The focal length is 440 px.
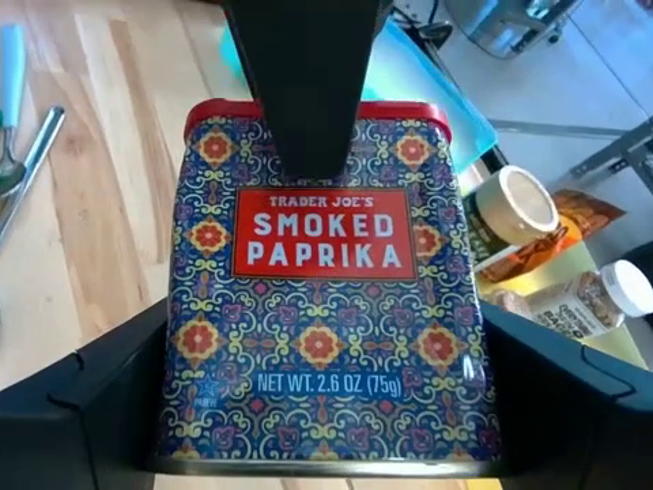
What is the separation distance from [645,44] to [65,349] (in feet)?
18.83

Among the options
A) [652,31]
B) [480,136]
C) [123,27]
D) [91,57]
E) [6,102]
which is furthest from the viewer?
[652,31]

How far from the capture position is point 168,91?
0.36m

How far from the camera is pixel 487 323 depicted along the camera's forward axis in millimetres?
92

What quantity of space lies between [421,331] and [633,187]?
371.9cm

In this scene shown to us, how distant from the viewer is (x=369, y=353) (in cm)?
8.0

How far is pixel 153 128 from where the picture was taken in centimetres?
33.6

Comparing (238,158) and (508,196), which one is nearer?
(238,158)

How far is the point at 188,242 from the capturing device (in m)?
0.09

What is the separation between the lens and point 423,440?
7.5 centimetres

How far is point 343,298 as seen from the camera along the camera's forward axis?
84mm

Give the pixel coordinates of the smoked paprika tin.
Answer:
(325, 274)

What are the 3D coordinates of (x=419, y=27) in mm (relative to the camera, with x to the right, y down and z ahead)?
(124, -293, 611)

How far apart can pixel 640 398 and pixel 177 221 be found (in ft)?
0.27

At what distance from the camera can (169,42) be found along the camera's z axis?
39.3 cm

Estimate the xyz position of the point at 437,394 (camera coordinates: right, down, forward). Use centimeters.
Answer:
(1.9, 2.6, 7.9)

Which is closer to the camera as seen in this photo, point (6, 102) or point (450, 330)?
point (450, 330)
